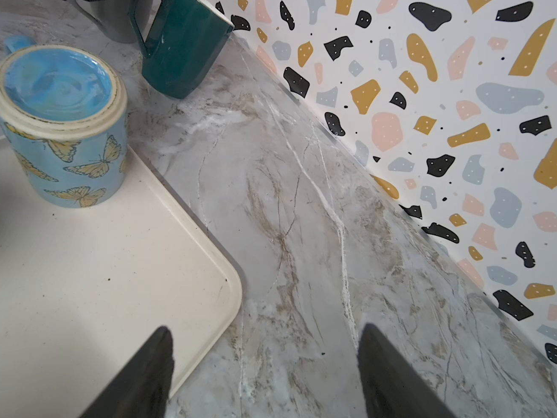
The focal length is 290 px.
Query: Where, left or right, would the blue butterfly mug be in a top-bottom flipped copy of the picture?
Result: left
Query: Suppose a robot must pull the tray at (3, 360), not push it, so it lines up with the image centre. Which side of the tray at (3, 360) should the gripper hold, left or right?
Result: right
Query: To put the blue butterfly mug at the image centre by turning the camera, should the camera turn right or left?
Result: left
